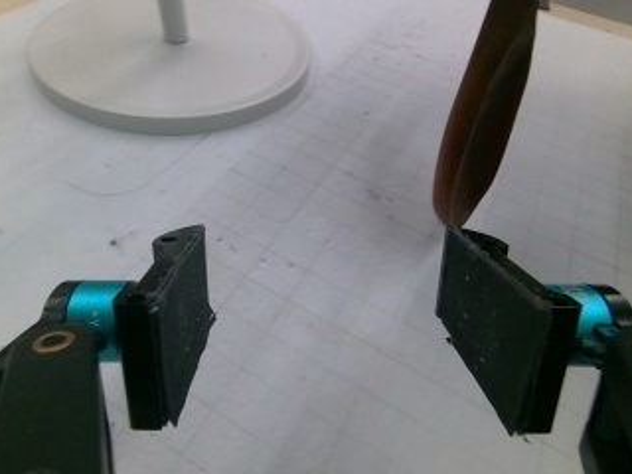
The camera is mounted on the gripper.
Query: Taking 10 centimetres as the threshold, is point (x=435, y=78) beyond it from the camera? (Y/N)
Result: Y
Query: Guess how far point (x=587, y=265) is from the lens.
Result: Depth: 24.7 centimetres.
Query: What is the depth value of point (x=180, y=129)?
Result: Looks like 26.4 centimetres.
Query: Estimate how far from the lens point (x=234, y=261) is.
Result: Point (x=234, y=261) sits about 21.1 centimetres away.
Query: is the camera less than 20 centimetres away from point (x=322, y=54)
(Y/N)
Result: N
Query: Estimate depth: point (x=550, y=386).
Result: Depth: 7.7 centimetres.
